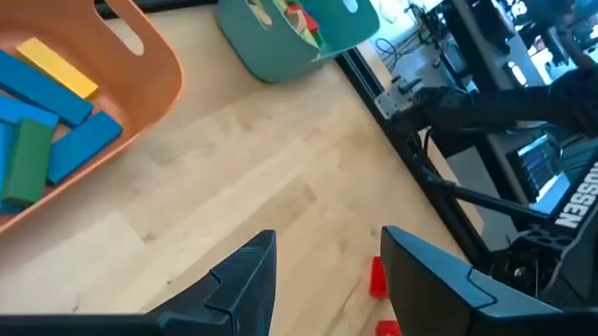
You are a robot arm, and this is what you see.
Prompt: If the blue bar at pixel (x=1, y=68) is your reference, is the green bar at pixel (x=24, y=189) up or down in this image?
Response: Down

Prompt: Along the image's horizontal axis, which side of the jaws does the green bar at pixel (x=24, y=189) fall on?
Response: Left

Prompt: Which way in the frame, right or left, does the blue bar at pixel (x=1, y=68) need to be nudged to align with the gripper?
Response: Right

